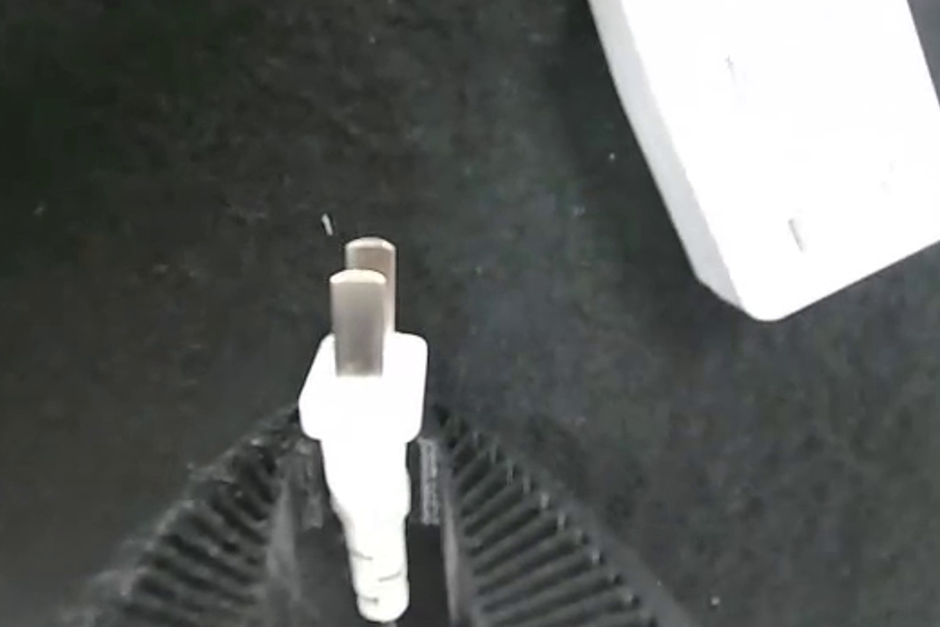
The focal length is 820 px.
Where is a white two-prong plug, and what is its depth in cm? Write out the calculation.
Location: (361, 399)
Edges: (303, 425), (416, 434)
Size in the image = √((416 - 303)² + (434 - 425)²) = 113 px
Real size ≈ 1.5 cm
Depth = focal length × real size / size in the image = 820 × 1.5 / 113 = 10.9 cm
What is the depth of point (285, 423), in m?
0.12
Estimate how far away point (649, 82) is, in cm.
9.5
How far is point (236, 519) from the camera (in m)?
0.10
